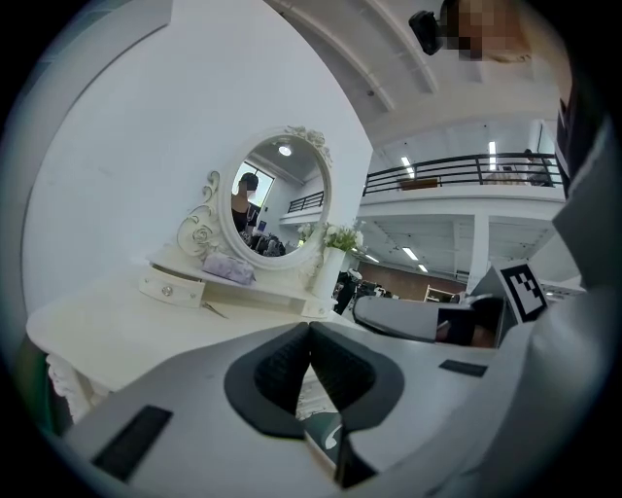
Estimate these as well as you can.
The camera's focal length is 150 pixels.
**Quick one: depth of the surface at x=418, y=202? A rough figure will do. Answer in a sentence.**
The depth is 219 cm.

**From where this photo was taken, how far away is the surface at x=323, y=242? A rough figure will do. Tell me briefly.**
71 cm.

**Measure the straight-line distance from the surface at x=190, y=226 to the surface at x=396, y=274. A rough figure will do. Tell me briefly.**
About 541 cm, straight-line.

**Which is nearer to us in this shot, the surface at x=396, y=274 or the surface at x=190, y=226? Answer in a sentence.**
The surface at x=190, y=226 is nearer.

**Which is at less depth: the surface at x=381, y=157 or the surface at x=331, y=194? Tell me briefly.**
Should be the surface at x=331, y=194.

